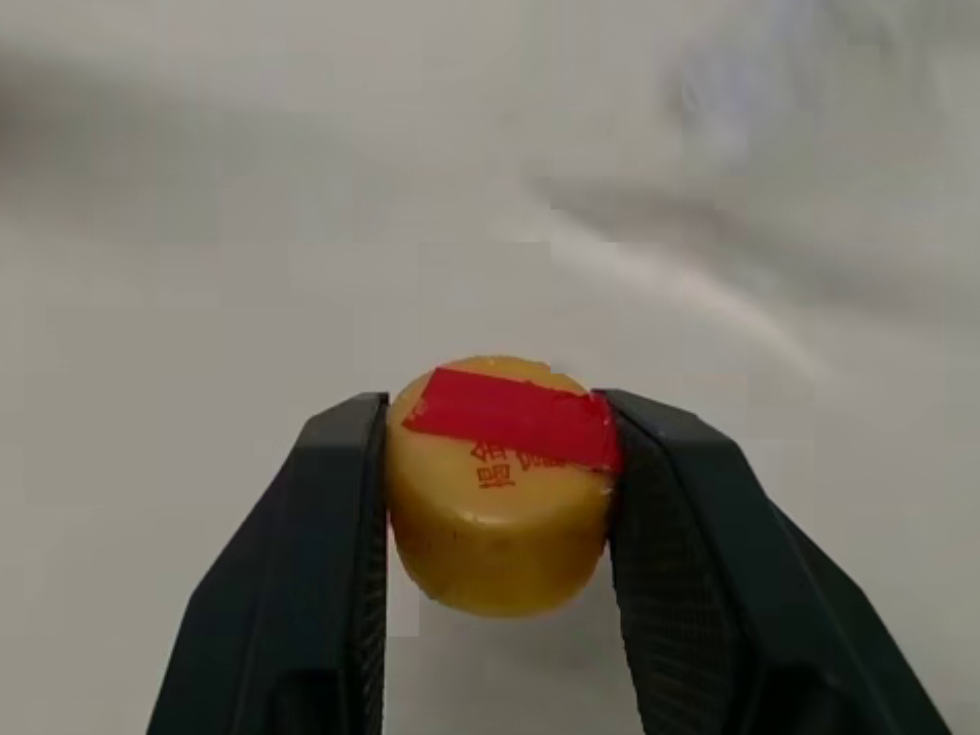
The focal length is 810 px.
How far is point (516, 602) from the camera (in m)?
0.084
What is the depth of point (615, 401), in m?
0.092
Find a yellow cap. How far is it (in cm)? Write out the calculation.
Pixel: (498, 530)
Edge pixels: (431, 597), (514, 451)
Apparent size = sqrt((514 - 431)^2 + (597 - 451)^2) = 168 px
True size: about 1.8 cm
Distance from the camera = focal length * true size / apparent size = 810 * 1.8 / 168 = 8.7 cm
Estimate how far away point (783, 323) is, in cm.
18.1
